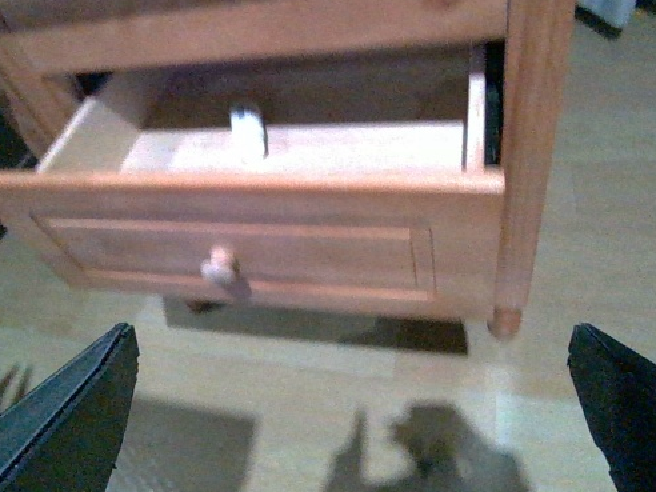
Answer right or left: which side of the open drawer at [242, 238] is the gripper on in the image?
Right.
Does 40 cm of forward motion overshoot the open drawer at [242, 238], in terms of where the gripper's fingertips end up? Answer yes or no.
Yes.
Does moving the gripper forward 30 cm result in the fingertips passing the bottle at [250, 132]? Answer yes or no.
No.
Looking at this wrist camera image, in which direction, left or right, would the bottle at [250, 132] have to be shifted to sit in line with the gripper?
Right.
